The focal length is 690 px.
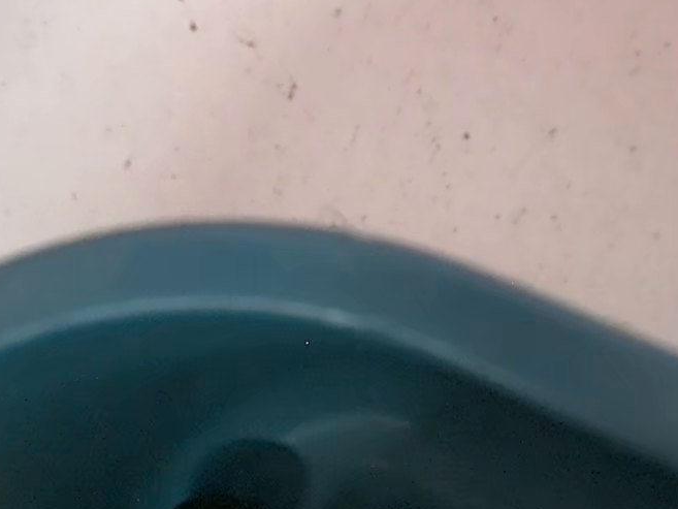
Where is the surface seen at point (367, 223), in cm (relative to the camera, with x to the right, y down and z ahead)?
(0.5, -0.4, 11.0)

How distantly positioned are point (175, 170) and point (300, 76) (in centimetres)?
2.5

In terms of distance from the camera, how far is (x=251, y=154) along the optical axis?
0.377ft

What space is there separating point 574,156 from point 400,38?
3.2 cm

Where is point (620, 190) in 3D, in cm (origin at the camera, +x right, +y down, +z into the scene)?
(4.2, -0.9, 10.1)

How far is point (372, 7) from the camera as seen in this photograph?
0.369 ft

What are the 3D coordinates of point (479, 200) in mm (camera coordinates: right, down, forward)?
(22, -7, 106)

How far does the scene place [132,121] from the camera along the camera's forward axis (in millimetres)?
121

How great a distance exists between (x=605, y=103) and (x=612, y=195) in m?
0.013

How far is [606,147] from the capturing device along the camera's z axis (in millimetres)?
102

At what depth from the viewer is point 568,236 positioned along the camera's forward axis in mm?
102

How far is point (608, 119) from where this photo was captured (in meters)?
0.102

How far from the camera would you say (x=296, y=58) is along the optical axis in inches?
4.51

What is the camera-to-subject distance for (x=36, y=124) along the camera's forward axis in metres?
0.125

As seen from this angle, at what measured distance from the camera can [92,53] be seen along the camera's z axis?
0.124m
